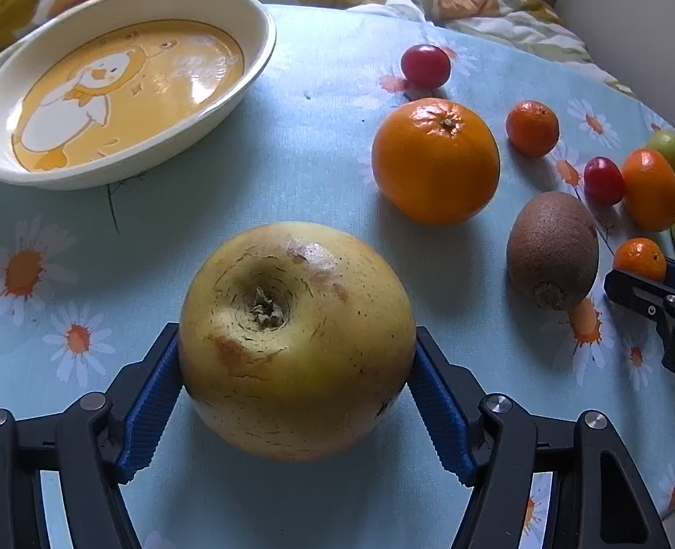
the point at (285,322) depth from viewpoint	8 centimetres
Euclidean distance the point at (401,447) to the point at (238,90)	16 centimetres
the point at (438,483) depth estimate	12 centimetres
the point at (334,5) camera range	53 centimetres
